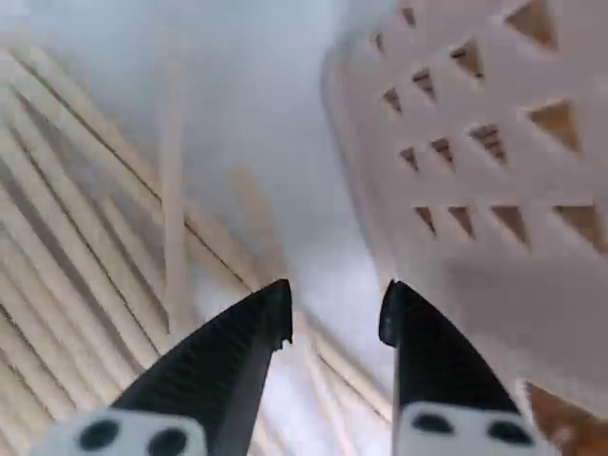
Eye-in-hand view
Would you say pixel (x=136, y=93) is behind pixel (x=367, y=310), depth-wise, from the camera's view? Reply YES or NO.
NO
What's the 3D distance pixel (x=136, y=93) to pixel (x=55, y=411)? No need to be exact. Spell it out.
nine centimetres
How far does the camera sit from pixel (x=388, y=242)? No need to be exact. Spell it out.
fifteen centimetres
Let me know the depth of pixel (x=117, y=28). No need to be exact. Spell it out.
twelve centimetres
